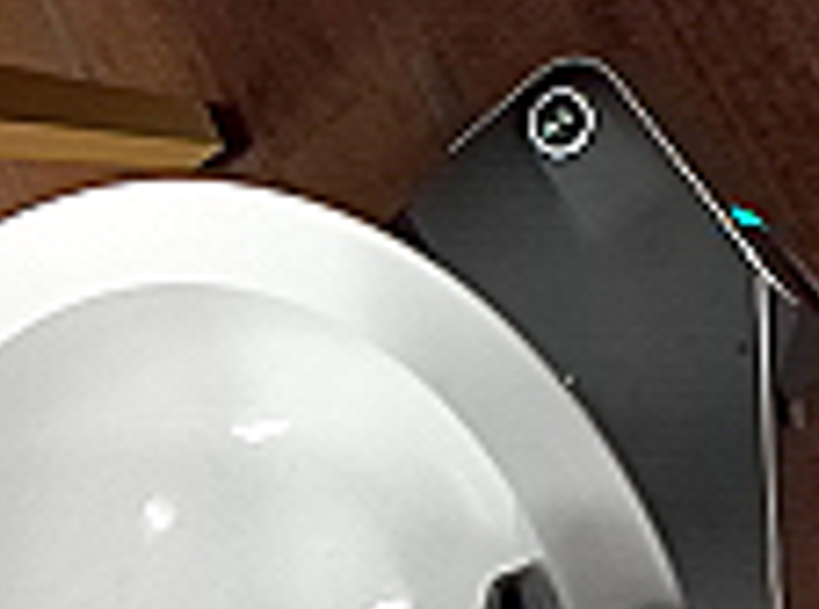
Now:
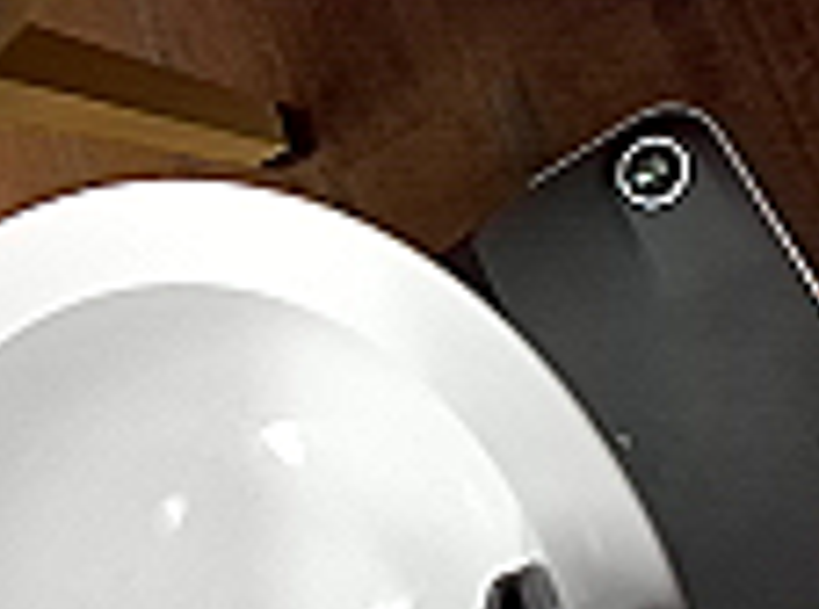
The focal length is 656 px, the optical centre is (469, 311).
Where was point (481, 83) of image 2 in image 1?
[402, 59]
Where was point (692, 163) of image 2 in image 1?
[595, 110]
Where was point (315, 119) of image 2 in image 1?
[246, 115]
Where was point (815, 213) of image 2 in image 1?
[727, 144]
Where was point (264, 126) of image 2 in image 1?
[197, 128]
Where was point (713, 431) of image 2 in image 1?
[644, 354]
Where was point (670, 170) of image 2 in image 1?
[575, 119]
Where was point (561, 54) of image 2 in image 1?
[474, 21]
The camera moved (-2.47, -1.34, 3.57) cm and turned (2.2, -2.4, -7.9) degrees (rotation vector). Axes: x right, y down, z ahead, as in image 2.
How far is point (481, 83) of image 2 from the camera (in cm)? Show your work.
Same point in image 1: (402, 59)
Lens distortion: small
Without the rotation = (402, 59) rotated by (-2.2, 2.4, 7.9) degrees = (463, 83)
Parallax in x = 463 - 481 = -18 px
Pixels from centre = 463 - 469 = -6 px
Depth = (focal length * move right - pixels from centre * move ahead) / parallax = (656 * (-2.47) - (-6) * 3.57) / (-18) = (-1620.32 - (-21.42)) / (-18) = -1598.9 / (-18) = 88.8 cm
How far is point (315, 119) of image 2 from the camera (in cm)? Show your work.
Same point in image 1: (246, 115)
Lens distortion: small
Without the rotation = (246, 115) rotated by (-2.2, 2.4, 7.9) degrees = (305, 118)
Parallax in x = 305 - 315 = -10 px
Pixels from centre = 305 - 469 = -164 px
Depth = (focal length * move right - pixels from centre * move ahead) / parallax = (656 * (-2.47) - (-164) * 3.57) / (-10) = (-1620.32 - (-585.48)) / (-10) = -1034.84 / (-10) = 103.5 cm
